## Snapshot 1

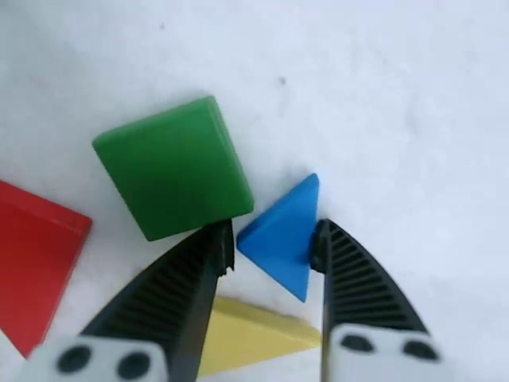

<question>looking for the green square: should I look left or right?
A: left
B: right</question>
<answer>A</answer>
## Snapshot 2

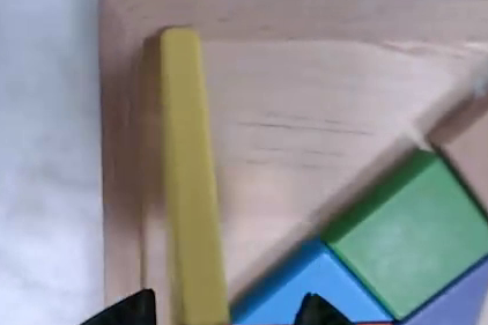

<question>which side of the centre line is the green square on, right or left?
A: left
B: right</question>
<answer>B</answer>
